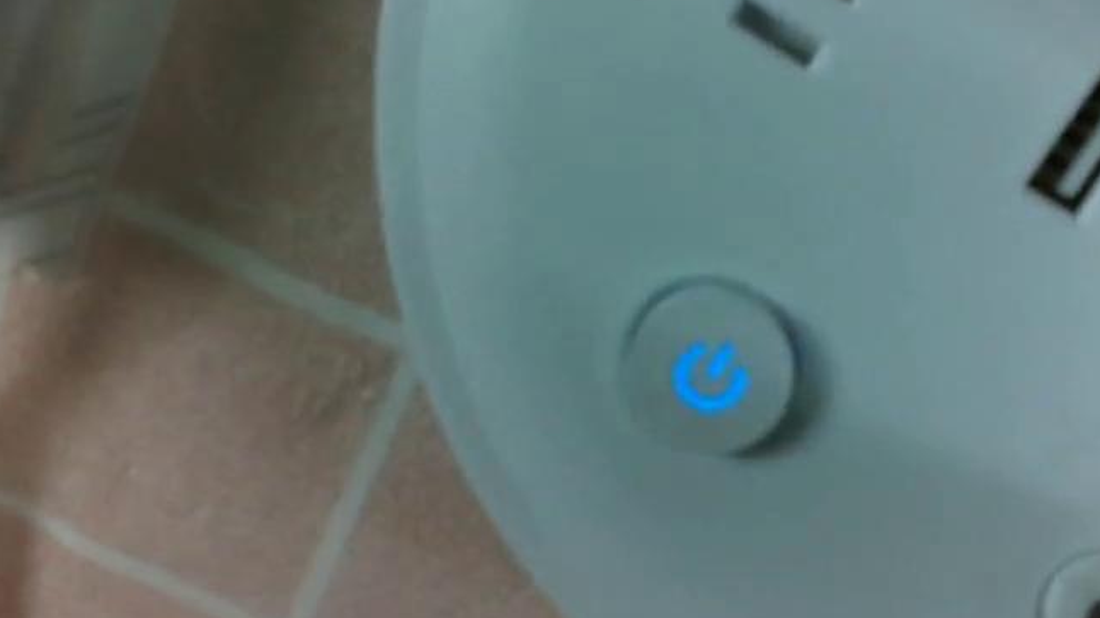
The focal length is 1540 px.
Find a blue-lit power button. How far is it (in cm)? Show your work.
Location: (705, 373)
Edge pixels: (708, 281), (708, 453)
Apparent span = 453 - 281 = 172 px
Real span ≈ 1.5 cm
Distance = focal length * real span / apparent span = 1540 * 1.5 / 172 = 13.4 cm
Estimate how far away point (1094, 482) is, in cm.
13.6
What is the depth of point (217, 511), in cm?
18.1
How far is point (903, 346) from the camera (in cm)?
13.5
